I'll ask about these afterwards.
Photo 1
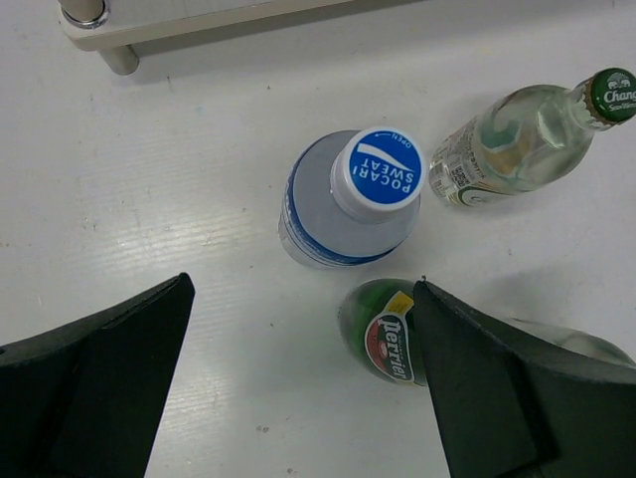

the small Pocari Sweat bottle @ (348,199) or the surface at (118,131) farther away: The surface at (118,131).
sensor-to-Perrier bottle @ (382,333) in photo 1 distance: 218 mm.
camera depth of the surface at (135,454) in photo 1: 106 mm.
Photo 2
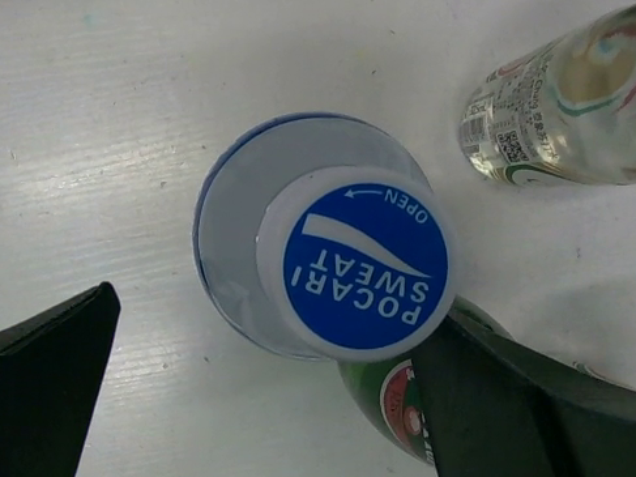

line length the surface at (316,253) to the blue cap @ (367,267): 8 mm.
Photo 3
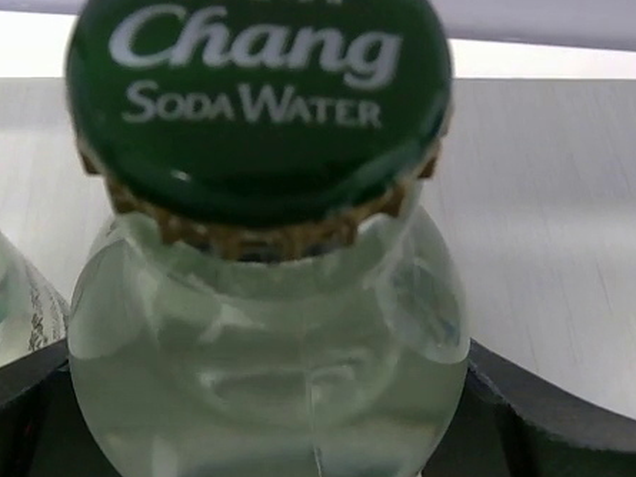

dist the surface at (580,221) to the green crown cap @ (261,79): 210 mm.
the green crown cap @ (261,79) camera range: 56 mm.
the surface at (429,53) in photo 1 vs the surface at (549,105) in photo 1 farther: The surface at (429,53) in photo 1.
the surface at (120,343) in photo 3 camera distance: 81 mm.
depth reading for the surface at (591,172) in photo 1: 369 mm.
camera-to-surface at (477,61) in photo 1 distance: 363 mm.
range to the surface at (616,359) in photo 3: 207 mm.
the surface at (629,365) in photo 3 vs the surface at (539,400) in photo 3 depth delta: 123 mm.
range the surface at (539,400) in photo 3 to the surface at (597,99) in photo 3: 225 mm.
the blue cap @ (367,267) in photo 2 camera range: 75 mm.
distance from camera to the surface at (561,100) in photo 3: 262 mm.
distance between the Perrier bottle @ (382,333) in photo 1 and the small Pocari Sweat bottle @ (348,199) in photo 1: 112 mm.
